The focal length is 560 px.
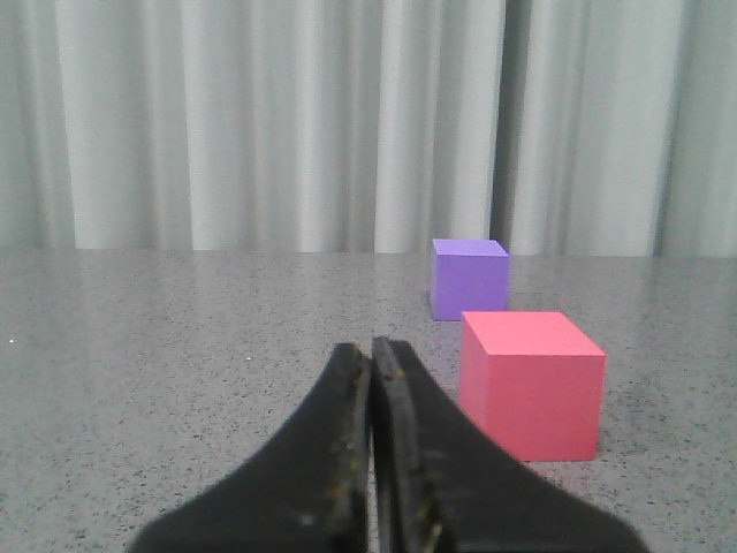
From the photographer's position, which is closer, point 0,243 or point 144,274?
point 144,274

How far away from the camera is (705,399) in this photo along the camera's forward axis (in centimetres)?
36.7

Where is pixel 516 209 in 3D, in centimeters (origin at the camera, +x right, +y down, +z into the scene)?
(19.0, -5.4, 73.1)

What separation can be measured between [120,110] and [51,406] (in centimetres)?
45.6

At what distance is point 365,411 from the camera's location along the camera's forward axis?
101 mm

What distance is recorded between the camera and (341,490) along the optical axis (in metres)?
0.066

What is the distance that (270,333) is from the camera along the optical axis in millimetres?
460

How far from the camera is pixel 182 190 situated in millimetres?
728

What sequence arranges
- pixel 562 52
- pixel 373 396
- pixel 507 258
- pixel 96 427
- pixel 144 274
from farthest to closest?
pixel 562 52
pixel 144 274
pixel 507 258
pixel 96 427
pixel 373 396

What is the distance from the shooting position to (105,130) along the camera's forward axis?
0.694 metres

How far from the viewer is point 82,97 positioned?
0.673 meters

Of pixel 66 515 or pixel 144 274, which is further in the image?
pixel 144 274

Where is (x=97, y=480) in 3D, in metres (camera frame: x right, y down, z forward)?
(-0.133, 0.112, 0.278)

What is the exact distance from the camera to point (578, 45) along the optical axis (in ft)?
2.290

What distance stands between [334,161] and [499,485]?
0.665 metres

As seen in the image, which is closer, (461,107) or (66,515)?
(66,515)

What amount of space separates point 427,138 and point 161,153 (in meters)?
0.339

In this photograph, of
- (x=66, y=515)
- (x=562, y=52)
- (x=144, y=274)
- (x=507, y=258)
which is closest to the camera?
(x=66, y=515)

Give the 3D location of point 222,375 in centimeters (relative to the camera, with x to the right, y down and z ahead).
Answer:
(-10.1, 8.5, 38.9)

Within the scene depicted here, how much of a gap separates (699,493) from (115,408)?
0.322 m

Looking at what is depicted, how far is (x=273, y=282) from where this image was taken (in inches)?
23.41

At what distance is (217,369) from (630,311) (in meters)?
0.372
